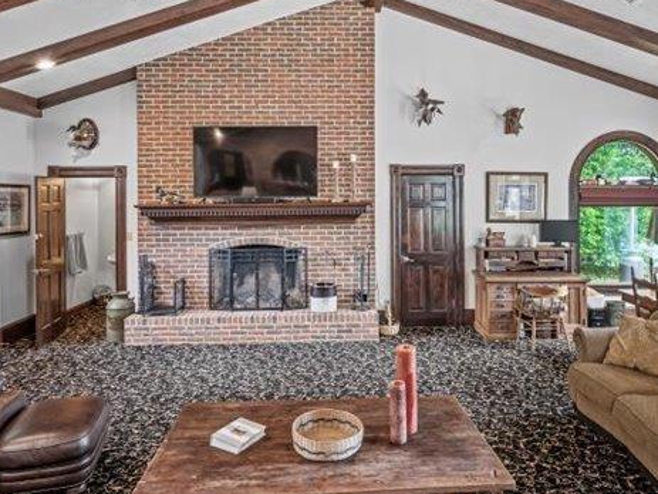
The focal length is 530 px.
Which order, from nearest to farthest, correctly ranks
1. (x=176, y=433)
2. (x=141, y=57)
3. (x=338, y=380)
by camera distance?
(x=176, y=433) → (x=338, y=380) → (x=141, y=57)

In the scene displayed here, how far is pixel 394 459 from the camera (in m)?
2.45

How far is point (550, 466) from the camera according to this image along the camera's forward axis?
3313 millimetres

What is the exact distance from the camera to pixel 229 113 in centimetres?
680

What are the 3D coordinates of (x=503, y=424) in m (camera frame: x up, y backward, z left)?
(-1.31, -3.92, -1.30)

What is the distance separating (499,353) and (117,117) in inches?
220

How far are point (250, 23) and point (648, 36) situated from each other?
14.6 feet

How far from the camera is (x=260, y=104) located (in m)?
6.80

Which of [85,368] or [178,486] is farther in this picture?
[85,368]

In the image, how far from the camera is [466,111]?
277 inches

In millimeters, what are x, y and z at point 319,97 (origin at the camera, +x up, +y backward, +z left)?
(1905, -6810, 121)

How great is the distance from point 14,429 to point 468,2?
590 centimetres

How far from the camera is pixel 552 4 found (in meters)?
5.32

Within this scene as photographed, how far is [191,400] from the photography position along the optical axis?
4568mm

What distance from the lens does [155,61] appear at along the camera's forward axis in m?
6.77

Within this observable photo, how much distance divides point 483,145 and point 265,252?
322 centimetres

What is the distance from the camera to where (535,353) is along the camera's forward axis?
571cm

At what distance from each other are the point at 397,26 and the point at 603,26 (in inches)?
101

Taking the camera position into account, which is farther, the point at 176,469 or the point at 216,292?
the point at 216,292

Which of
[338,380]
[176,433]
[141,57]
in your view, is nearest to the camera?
[176,433]

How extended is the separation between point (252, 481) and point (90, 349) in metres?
4.71

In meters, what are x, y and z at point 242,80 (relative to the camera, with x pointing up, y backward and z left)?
(2.10, -6.78, 1.09)
